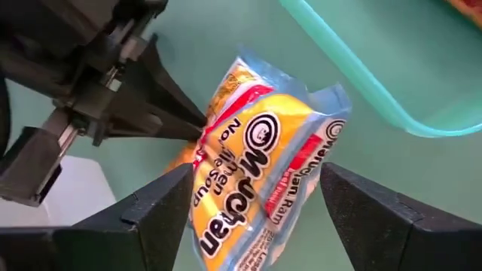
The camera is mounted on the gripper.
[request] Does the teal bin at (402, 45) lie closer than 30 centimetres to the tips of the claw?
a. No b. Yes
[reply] b
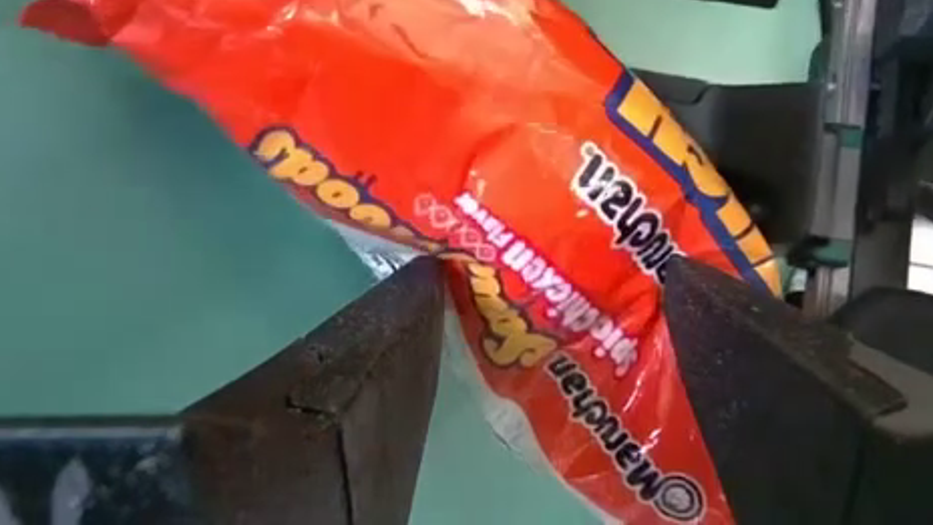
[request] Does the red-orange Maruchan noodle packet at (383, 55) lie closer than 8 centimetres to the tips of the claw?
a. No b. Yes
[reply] b
